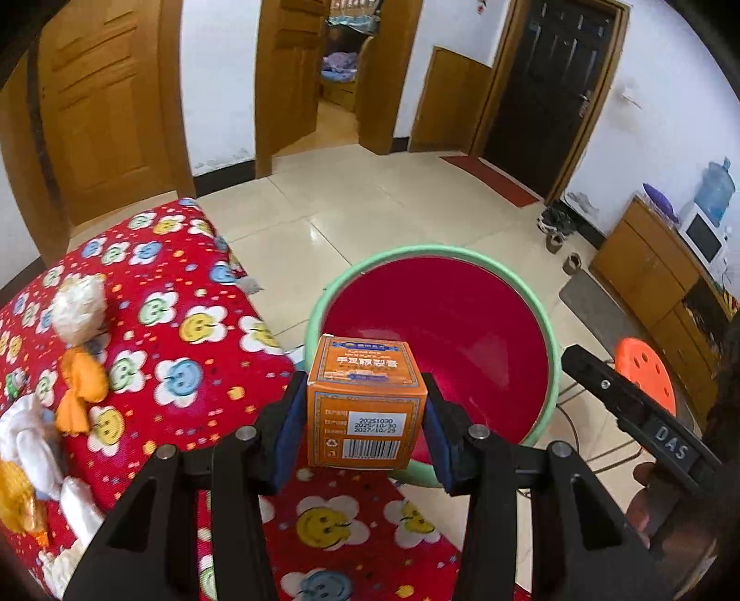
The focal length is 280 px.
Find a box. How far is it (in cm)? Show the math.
Position in the image: (366, 402)
Edge pixels: (307, 399), (425, 407)
Apparent size = √((425 − 307)² + (407 − 399)²) = 118 px
Physical size ≈ 4.1 cm
Depth = focal length × physical size ÷ apparent size = 280 × 4.1 ÷ 118 = 9.7 cm
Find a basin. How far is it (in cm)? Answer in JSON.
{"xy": [551, 341], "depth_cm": 24.0}
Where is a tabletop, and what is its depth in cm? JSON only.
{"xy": [194, 370], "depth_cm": 16.3}
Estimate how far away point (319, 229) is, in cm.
117.2
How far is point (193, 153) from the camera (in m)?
1.039
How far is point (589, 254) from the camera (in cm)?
149.3
